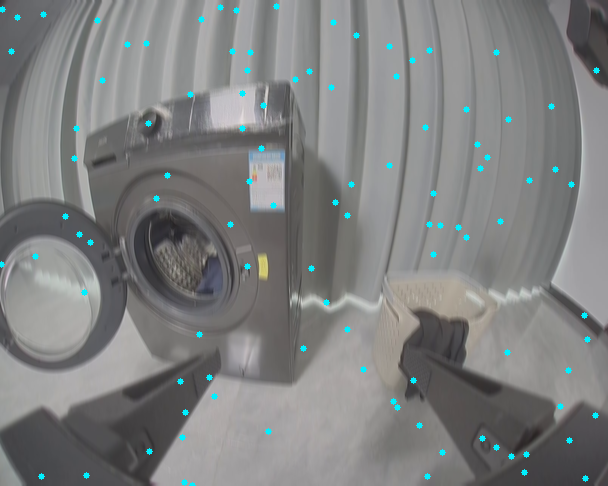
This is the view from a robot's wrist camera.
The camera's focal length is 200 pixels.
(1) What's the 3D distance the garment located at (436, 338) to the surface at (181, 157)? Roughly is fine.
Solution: about 70 centimeters
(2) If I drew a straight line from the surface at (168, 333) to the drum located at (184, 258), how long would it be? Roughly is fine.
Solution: about 32 centimeters
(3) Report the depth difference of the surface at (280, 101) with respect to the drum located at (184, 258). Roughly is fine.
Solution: about -44 centimeters
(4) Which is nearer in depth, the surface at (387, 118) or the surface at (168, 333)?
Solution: the surface at (168, 333)
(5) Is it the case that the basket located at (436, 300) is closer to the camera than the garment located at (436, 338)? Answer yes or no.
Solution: no
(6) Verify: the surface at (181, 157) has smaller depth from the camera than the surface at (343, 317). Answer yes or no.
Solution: yes
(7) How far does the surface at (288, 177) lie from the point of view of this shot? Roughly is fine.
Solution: about 35 centimeters
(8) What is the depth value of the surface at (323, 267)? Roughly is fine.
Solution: about 100 centimeters
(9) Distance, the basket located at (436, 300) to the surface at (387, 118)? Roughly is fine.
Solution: about 81 centimeters
